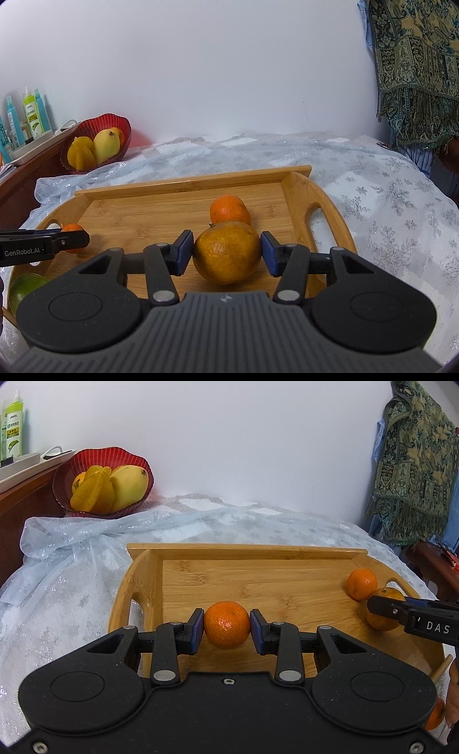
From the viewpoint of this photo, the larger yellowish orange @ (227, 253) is 0.117 meters away.
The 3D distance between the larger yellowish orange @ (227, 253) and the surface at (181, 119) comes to 0.529 meters.
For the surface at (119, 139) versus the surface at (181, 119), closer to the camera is the surface at (119, 139).
